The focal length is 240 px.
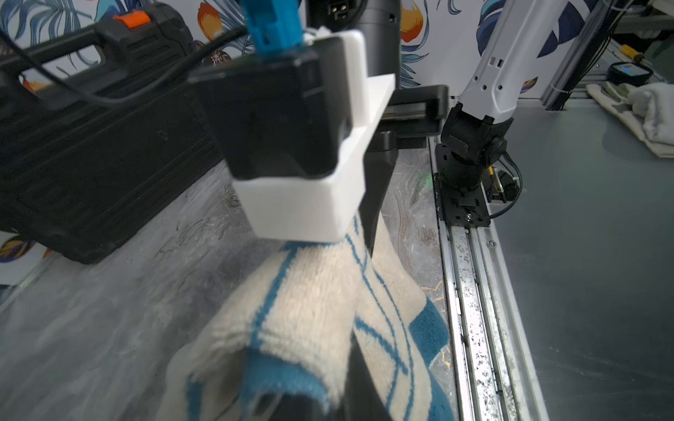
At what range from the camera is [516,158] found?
48.8 cm

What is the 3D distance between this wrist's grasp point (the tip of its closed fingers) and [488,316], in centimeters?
32.3

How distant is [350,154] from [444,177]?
0.444 m

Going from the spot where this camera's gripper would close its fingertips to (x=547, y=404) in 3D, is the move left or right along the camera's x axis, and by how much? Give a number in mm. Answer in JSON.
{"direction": "right", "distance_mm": 238}

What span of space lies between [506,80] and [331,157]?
34.7 centimetres

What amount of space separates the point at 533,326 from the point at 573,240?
16.3 centimetres

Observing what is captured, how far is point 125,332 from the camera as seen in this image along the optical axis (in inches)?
14.16

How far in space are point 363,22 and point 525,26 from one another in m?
0.259

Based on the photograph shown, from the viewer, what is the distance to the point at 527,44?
0.886 feet

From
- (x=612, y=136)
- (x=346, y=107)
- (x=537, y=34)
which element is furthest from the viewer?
(x=612, y=136)

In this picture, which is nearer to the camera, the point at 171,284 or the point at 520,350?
the point at 520,350

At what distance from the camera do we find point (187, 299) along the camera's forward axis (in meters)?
0.381

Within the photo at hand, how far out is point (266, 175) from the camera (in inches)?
2.58

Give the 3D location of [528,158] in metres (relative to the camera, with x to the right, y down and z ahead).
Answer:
(0.402, -0.082, 0.485)

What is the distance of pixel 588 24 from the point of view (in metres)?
0.480

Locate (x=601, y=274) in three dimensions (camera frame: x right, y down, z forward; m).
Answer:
(0.382, 0.099, 0.335)

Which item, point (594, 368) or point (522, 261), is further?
point (522, 261)

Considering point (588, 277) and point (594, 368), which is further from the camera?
point (588, 277)

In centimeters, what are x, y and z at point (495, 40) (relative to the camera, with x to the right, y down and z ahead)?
(20.2, -18.7, 29.4)

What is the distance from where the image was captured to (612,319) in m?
0.302

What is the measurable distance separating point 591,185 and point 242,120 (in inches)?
24.24

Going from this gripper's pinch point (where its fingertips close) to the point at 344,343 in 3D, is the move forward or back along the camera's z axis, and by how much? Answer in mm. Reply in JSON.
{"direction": "back", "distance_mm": 29}

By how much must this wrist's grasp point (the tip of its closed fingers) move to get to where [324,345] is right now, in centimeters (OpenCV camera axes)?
(-0.2, -1.5, -3.4)

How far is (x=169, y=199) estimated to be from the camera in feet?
1.580

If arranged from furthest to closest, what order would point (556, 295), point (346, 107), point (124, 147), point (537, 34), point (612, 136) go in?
point (612, 136) → point (124, 147) → point (556, 295) → point (537, 34) → point (346, 107)

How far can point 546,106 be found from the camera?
22.98 inches

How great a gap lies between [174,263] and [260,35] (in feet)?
1.552
